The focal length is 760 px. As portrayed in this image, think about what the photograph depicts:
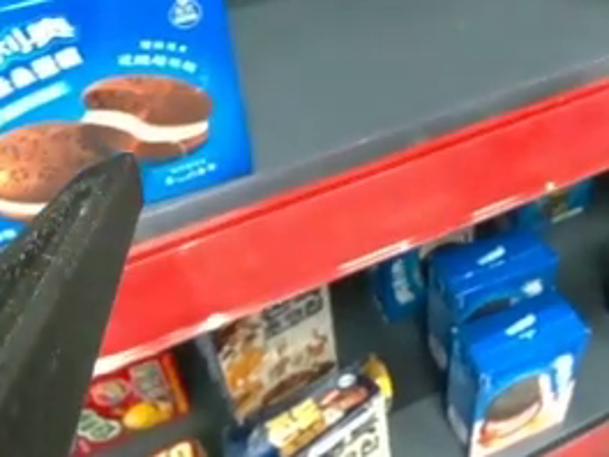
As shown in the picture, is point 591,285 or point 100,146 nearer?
point 100,146

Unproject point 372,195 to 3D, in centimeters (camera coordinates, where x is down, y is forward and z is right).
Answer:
(-1.3, 29.7, 2.8)

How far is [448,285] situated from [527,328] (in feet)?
0.246

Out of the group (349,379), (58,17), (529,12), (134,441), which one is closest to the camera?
(58,17)

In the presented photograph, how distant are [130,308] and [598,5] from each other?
0.854 ft

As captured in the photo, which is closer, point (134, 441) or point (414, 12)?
point (414, 12)

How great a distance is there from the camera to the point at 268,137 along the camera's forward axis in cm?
30.2

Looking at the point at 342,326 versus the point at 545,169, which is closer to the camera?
the point at 545,169

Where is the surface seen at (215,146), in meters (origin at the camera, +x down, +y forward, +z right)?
(-0.029, 0.274, -0.031)

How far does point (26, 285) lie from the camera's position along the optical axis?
10.1 centimetres

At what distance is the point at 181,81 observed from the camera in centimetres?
25.3

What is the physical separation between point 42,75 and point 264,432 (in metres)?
0.324

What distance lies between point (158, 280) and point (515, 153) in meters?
0.156

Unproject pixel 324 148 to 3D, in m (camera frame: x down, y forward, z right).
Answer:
(-0.031, 0.294, 0.009)

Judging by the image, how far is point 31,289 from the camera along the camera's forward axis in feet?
0.329

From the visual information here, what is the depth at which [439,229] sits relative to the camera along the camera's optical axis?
0.311m

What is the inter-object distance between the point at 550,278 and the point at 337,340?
0.699 feet

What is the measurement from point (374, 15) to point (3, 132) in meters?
0.189

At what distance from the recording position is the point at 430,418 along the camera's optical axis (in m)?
0.657

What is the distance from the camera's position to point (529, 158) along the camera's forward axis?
0.318 meters

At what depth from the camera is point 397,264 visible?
675 millimetres

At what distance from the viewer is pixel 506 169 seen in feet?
1.034

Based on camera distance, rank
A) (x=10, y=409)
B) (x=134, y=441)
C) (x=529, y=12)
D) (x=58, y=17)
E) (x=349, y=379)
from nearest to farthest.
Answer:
(x=10, y=409) → (x=58, y=17) → (x=529, y=12) → (x=349, y=379) → (x=134, y=441)
